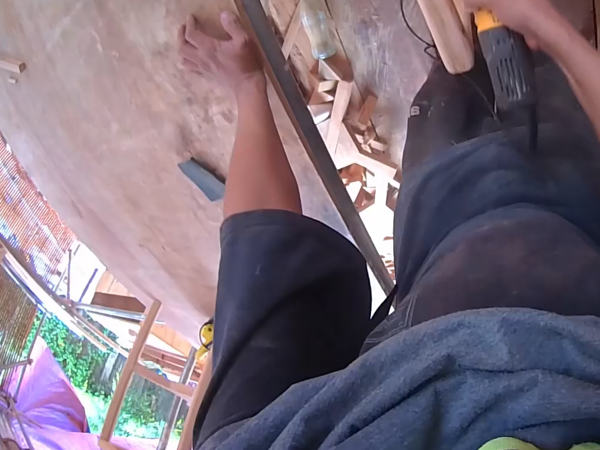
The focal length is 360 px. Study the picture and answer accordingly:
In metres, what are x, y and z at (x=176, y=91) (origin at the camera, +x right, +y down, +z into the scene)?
(-0.228, -0.221, 0.572)

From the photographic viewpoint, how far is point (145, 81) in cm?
57.1

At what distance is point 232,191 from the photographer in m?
0.38

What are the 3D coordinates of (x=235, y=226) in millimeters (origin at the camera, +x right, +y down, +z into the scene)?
(-63, 2, 345)

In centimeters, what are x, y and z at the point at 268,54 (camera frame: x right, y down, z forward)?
(-5.9, -24.9, 49.7)

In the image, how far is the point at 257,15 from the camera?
467 millimetres

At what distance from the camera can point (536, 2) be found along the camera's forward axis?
255 mm

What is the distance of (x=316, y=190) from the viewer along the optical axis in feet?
2.13

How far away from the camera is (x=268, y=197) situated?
372 millimetres

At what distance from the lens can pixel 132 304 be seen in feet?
8.43

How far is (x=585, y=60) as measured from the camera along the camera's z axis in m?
0.24

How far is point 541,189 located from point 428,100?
441 millimetres

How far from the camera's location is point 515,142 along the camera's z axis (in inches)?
19.11
